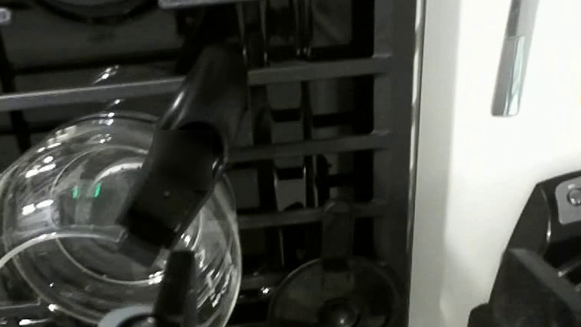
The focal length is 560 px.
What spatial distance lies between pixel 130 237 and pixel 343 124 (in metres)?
0.211

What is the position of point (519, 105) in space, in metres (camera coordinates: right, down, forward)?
(0.164, -0.041, 0.426)

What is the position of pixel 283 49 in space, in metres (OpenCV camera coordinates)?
(-0.006, -0.077, 0.389)

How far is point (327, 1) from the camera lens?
376mm

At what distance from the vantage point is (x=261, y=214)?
0.425 m

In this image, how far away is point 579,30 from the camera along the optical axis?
0.410m

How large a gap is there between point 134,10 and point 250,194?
15.4cm

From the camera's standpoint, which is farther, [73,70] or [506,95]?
[506,95]

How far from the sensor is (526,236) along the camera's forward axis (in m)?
0.463

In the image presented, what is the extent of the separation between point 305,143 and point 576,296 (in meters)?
0.282

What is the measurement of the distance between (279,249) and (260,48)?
6.18 inches

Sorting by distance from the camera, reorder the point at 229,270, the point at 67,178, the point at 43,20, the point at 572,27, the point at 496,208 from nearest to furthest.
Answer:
1. the point at 67,178
2. the point at 229,270
3. the point at 43,20
4. the point at 572,27
5. the point at 496,208

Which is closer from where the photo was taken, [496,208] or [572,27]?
[572,27]

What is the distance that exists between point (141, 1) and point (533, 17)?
26.2 centimetres

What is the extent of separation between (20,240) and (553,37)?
36.6 cm

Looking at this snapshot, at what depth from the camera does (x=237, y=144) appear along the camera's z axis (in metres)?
0.409

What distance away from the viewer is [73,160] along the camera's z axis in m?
0.297

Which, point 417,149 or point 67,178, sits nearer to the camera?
point 67,178

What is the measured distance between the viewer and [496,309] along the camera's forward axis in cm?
16.7

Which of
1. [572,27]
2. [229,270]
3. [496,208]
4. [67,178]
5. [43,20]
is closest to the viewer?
[67,178]

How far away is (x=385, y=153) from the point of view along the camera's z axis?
39.3 cm

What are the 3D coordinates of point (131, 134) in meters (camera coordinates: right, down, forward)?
(-0.089, -0.016, 0.307)

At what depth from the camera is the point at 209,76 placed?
0.842 feet
